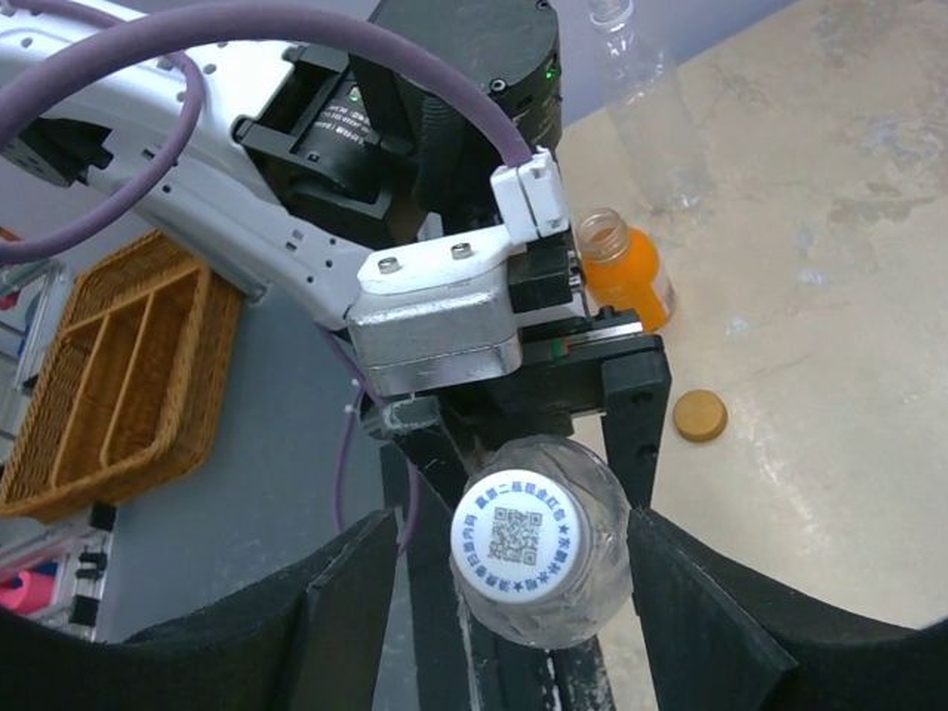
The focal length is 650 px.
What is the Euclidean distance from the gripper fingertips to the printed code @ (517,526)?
0.6 cm
